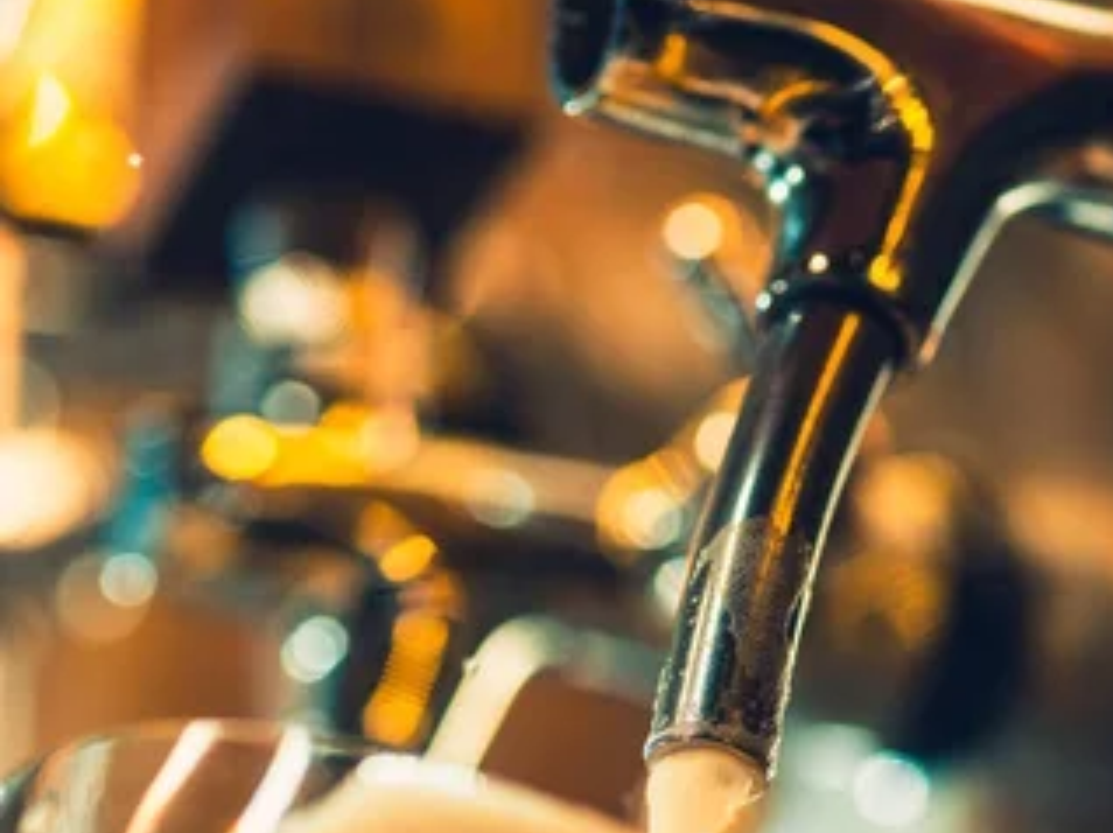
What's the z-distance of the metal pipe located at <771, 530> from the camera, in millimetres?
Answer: The camera is 387 mm from the metal pipe located at <771, 530>.
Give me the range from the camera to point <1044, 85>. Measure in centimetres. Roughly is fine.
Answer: 41 cm.
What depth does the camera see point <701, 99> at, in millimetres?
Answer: 412 mm from the camera.
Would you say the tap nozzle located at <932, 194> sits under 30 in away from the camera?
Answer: yep
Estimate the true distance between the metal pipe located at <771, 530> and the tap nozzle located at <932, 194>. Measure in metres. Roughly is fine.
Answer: approx 0.04 m
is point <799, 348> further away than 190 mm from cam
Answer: yep
